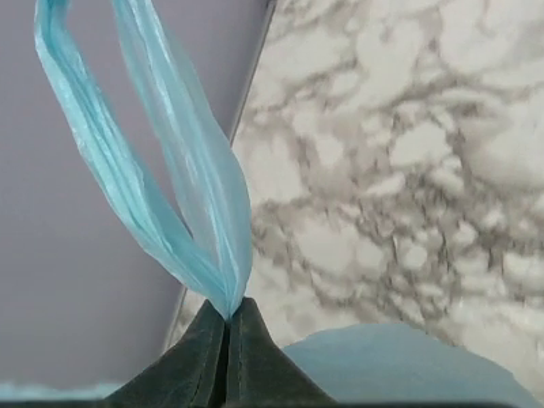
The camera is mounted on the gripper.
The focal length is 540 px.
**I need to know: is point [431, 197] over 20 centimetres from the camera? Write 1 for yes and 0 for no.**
1

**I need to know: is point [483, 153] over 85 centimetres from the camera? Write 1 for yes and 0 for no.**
0

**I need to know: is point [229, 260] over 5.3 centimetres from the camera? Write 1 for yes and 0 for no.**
1

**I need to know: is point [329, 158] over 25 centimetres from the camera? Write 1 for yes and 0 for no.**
1

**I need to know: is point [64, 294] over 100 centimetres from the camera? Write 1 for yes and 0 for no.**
0

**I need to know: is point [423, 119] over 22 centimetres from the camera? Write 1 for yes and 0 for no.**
1

